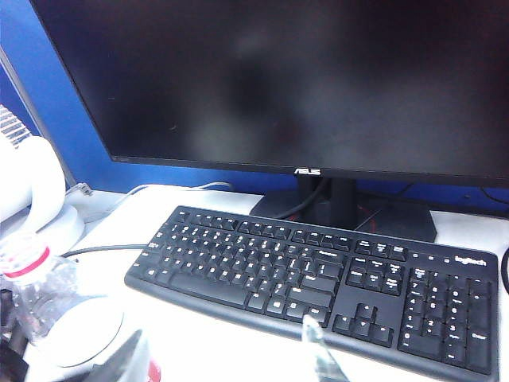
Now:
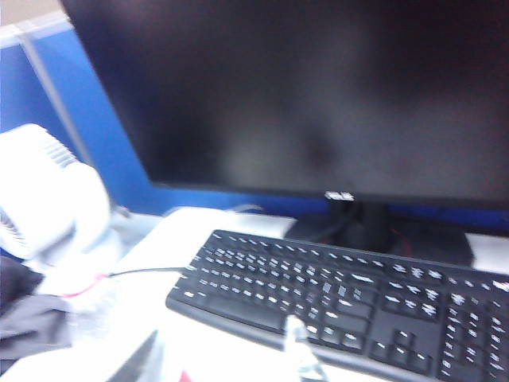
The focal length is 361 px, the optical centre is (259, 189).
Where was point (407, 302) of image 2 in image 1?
[371, 276]
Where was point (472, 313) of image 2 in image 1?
[432, 287]
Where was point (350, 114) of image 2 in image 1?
[318, 85]
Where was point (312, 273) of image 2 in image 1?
[278, 249]
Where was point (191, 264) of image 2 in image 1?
[152, 241]
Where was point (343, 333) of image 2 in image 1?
[307, 307]
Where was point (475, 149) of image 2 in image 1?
[442, 123]
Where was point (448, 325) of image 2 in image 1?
[410, 298]
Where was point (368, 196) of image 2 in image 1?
[336, 171]
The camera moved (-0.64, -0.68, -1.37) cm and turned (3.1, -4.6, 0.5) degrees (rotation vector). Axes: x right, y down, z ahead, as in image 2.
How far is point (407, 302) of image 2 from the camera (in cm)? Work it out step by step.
In image 1: (371, 276)
Lens distortion: small
Corrected for the turn = (371, 276) rotated by (-3.1, 4.6, -0.5) degrees = (407, 299)
Shift in y = 299 − 302 = -3 px, too small to triangulate
Estimated depth ≈ 40.6 cm
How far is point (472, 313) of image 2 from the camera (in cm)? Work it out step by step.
In image 1: (432, 287)
Lens distortion: small
Corrected for the turn = (432, 287) rotated by (-3.1, 4.6, -0.5) degrees = (473, 311)
Shift in y = 311 − 313 = -2 px, too small to triangulate
Estimated depth ≈ 37.5 cm
